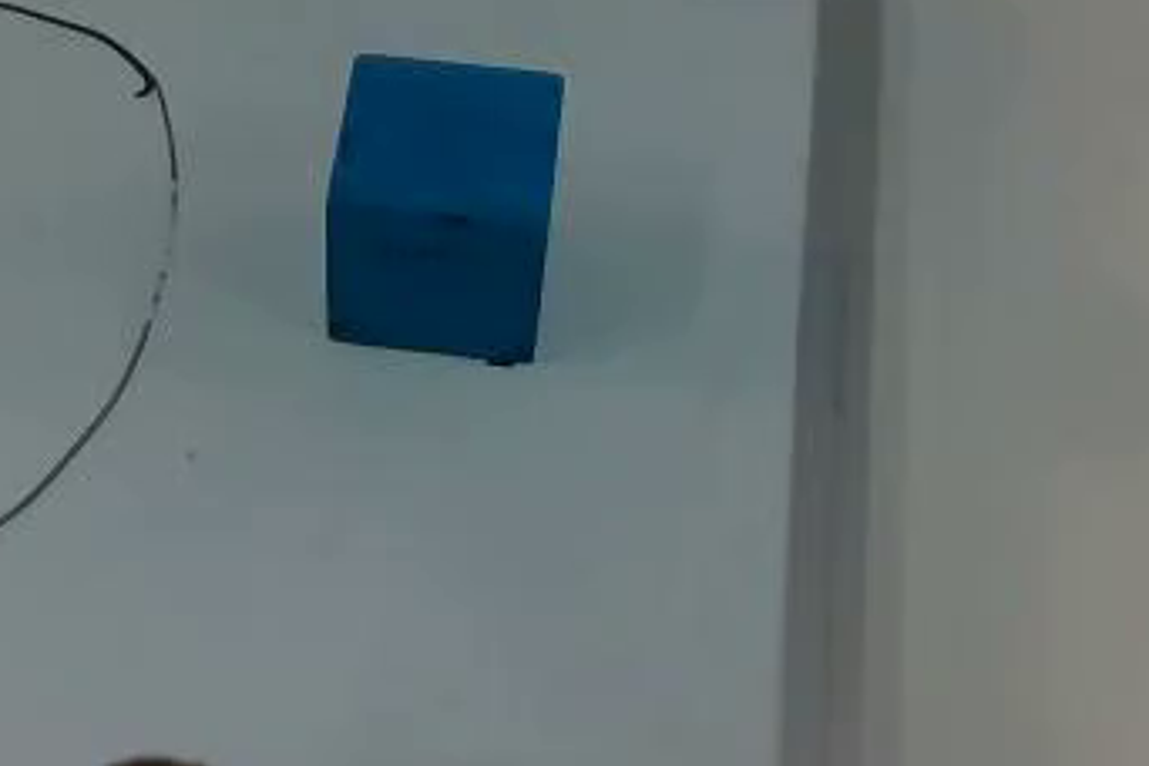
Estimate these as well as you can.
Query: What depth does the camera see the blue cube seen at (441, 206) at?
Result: 43.9 cm
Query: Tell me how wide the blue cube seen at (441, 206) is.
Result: 4.9 cm
